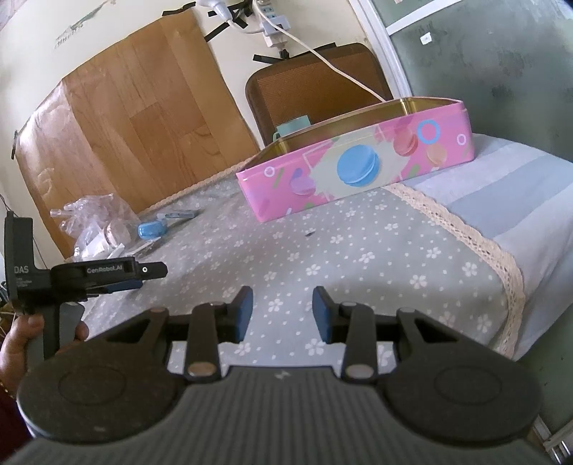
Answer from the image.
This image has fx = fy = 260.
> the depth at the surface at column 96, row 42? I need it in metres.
0.472 metres.
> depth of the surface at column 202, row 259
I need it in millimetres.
Depth: 314 millimetres.
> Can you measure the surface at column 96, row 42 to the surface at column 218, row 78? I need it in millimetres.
Looks like 409 millimetres.
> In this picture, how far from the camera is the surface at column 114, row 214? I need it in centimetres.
Approximately 63.5 centimetres.
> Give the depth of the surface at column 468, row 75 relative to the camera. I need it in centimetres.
I'd estimate 34.6 centimetres.
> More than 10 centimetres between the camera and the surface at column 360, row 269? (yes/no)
Yes
